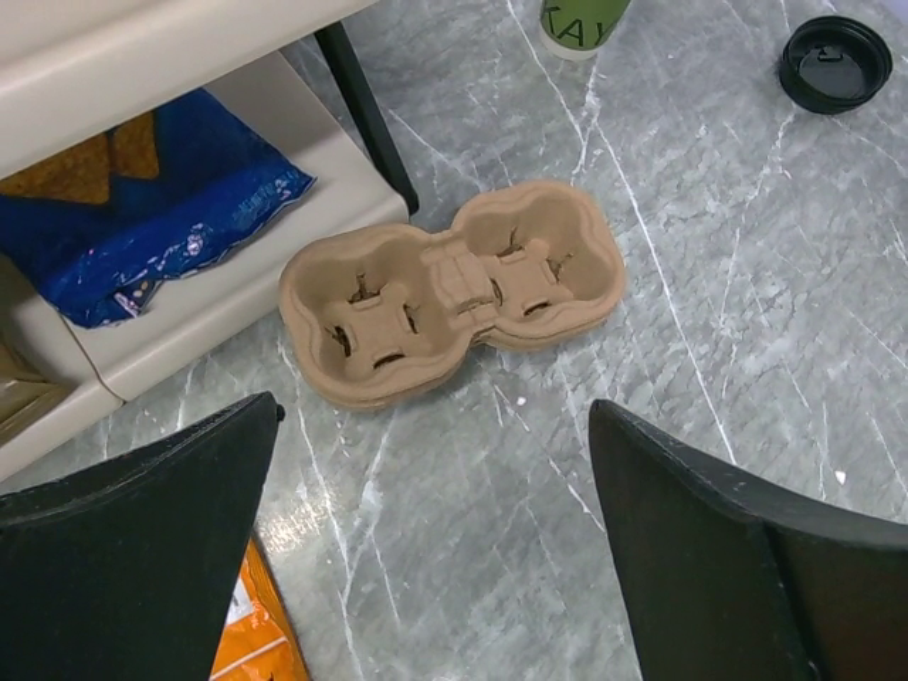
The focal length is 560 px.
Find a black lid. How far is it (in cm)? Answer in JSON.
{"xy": [837, 60], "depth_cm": 51.7}
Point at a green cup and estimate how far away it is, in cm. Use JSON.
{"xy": [578, 27], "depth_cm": 46.5}
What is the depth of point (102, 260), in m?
0.318
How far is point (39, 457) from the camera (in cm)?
33.9
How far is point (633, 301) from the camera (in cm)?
43.0
